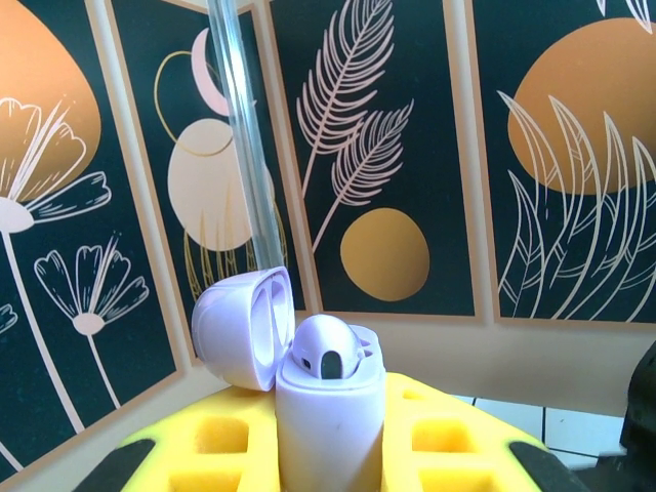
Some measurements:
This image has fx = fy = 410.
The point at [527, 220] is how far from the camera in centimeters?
63
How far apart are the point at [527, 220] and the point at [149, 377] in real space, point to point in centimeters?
64
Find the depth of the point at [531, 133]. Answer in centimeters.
60
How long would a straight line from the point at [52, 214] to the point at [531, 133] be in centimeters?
67
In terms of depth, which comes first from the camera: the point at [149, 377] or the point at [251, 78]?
point at [149, 377]
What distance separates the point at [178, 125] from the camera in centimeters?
70
